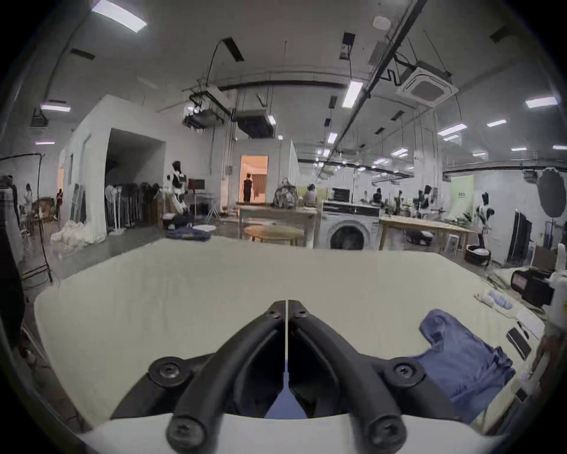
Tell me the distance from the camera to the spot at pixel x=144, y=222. 3.62 m
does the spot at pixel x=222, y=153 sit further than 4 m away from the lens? yes
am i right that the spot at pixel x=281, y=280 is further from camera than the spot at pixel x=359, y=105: no
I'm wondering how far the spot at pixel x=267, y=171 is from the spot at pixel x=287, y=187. 4.98 m
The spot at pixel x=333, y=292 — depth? 0.55 m
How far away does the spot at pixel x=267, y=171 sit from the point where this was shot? 6.38 m
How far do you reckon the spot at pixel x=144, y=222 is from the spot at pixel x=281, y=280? 4.87 m
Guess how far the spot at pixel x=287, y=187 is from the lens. 1.78 m
